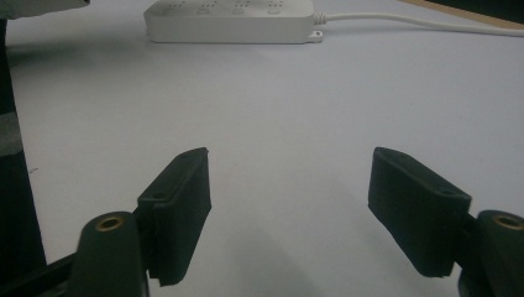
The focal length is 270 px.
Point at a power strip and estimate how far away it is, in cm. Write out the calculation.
Pixel: (182, 21)
Endpoints: (146, 21), (313, 21)
Apparent span = 313 − 146 = 167 px
Physical span ≈ 19.5 cm
Distance from the camera = focal length × physical span / apparent span = 270 × 19.5 / 167 = 31.5 cm
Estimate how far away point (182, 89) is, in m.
0.254
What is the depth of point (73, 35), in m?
0.353
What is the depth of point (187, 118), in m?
0.222
